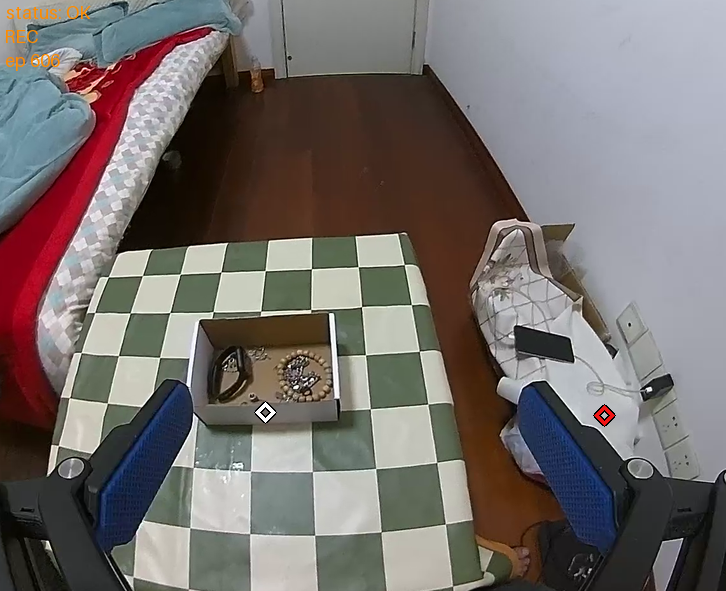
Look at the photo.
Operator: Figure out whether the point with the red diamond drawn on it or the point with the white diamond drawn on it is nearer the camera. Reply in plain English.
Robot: From the camera's viewpoint, the closer of the point with the white diamond drawn on it and the point with the red diamond drawn on it is the point with the white diamond drawn on it.
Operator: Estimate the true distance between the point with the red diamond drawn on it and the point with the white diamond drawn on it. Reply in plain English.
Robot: In the real scene, the point with the red diamond drawn on it and the point with the white diamond drawn on it are separated by 642 mm, point to point.
